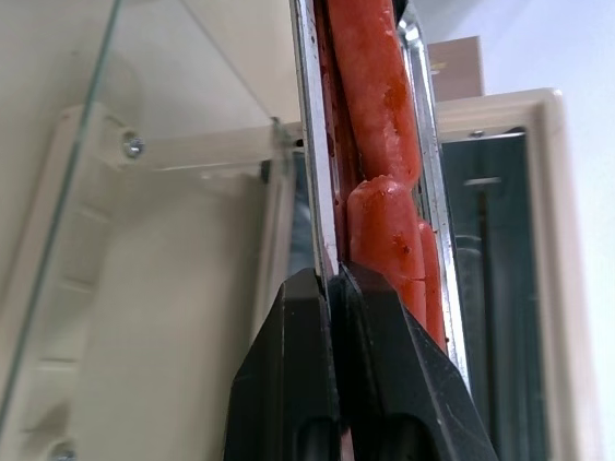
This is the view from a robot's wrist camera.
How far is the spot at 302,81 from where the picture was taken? approx. 10.3 cm
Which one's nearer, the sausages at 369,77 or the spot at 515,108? the sausages at 369,77
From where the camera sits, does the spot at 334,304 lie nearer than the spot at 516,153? yep
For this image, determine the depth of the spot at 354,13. approx. 11.3 cm
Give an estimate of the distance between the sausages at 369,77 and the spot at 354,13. approx. 1.6 cm
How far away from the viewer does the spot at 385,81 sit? approx. 11.4 cm
